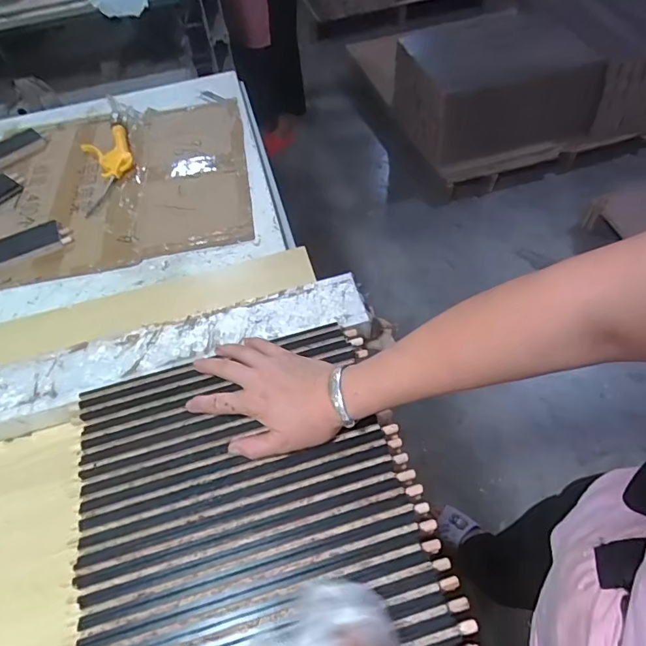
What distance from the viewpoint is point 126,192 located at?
786mm

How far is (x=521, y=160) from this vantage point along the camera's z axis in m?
1.95

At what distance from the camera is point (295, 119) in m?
2.01

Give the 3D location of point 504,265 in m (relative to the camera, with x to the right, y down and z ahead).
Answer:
(0.692, -0.220, 1.781)

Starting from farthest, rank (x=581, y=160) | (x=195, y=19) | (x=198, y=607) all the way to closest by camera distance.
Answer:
(x=581, y=160) > (x=195, y=19) > (x=198, y=607)

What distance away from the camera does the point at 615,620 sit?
0.31 metres

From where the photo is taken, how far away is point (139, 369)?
1.722 ft

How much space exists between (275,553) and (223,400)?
0.14 meters

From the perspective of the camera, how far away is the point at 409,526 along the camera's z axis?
40.0 cm

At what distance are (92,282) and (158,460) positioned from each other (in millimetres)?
347

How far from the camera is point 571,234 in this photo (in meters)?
1.76

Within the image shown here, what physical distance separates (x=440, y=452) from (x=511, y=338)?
1100 millimetres

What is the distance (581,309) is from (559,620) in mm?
253

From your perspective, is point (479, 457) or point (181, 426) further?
point (479, 457)

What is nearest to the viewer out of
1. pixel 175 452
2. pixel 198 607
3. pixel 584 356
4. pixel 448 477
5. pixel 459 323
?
pixel 584 356

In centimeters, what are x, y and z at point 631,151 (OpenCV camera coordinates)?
(137.4, -76.4, 208.4)

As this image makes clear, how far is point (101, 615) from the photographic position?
38.0cm

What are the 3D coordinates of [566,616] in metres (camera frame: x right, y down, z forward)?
(0.185, 0.223, 0.355)

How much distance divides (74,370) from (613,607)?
1.788 feet

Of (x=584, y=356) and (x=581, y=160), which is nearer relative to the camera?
(x=584, y=356)

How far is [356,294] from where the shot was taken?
56.5 cm

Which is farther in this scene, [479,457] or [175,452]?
[479,457]

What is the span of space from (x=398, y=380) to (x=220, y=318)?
26.1 centimetres
